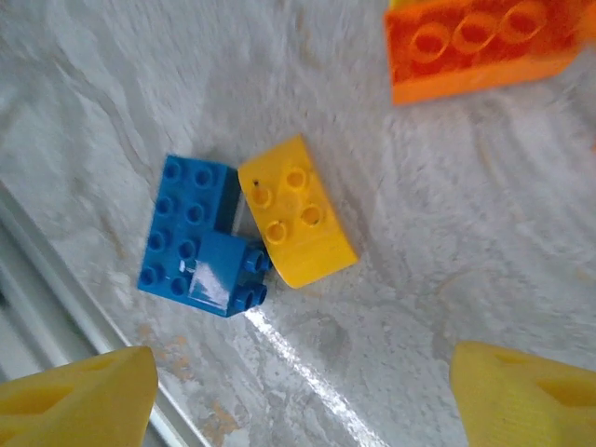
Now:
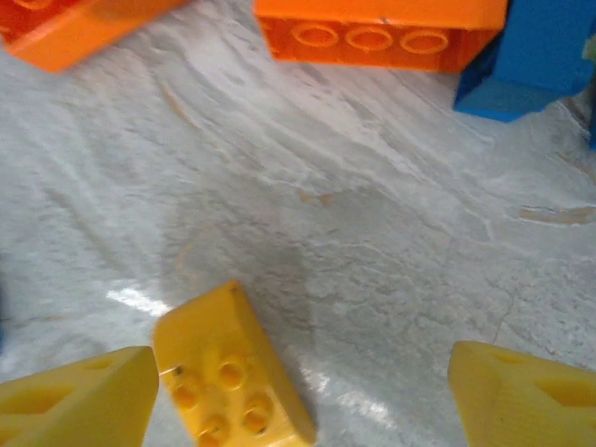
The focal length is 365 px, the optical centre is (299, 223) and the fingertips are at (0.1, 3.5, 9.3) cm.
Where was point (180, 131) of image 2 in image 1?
[481, 182]
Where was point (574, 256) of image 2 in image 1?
out of view
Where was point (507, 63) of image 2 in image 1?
out of view
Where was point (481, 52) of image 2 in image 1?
out of view
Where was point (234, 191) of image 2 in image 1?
[513, 248]
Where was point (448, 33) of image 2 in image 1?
out of view
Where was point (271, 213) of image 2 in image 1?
[542, 279]
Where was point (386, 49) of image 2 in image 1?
out of view
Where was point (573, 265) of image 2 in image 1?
out of view
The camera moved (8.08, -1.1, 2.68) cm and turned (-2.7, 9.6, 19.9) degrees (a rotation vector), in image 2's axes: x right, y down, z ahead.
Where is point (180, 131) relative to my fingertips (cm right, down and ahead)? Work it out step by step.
In image 1: (481, 182)
Lens distortion: small
Without the rotation = (481, 182) rotated by (2.7, -9.6, -19.9) degrees = (387, 121)
Shift in x = 387 − 180 = 207 px
Pixels from centre = 387 − 299 = 88 px
Depth = (focal length × move right − pixels from centre × move ahead) ÷ shift = (365 × 8.08 − 88 × 2.68) ÷ 207 = (2949.2 − 235.84) ÷ 207 = 2713.36 ÷ 207 = 13.1 cm
Right of the camera = (x − centre x) × depth ÷ focal length = (180 − 299) × 13.1 ÷ 365 = -4.3 cm
Down from the camera = (y − centre y) × depth ÷ focal length = (131 − 223) × 13.1 ÷ 365 = -3.3 cm
Offset = (right, down, depth) − fingertips = (-4.3, -3.3, 13.1) − (0.1, 3.5, 9.3) = (-4.4, -6.8, 3.8) cm
Would closing now pinch that exact spot? no
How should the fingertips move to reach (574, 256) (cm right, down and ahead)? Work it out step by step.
In image 1: out of view, so can't triangulate
Depth ≈ 11.9 cm
Right of the camera = (x − centre x) × depth ÷ focal length = (574 − 299) × 11.9 ÷ 365 = 9.0 cm
Down from the camera = (y − centre y) × depth ÷ focal length = (256 − 223) × 11.9 ÷ 365 = 1.1 cm
Offset = (right, down, depth) − fingertips = (9.0, 1.1, 11.9) − (0.1, 3.5, 9.3) = (8.9, -2.4, 2.6) cm
Would closing now pinch that exact spot? no
